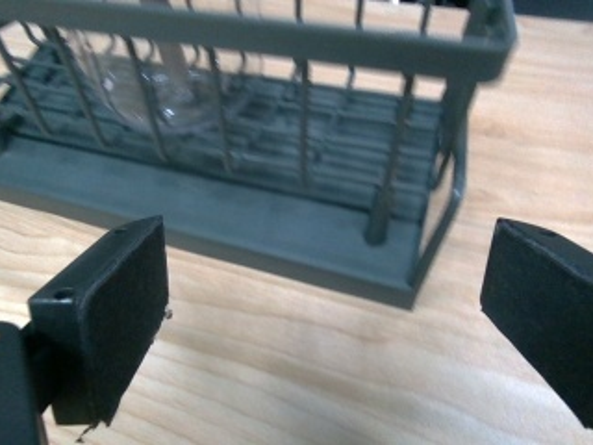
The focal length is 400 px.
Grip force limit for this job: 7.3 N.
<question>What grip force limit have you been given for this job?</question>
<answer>7.3 N</answer>
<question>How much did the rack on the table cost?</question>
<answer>I can't tell its price from the photo.</answer>
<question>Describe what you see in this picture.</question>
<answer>A dark grey-green slatted rack with a clear, glass-like object inside stands on a light wood-grain surface, with two black gripper fingers in the foreground.</answer>
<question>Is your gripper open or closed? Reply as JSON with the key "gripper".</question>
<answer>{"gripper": "open"}</answer>
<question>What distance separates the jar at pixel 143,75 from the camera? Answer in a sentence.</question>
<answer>It's 4.9 inches away.</answer>
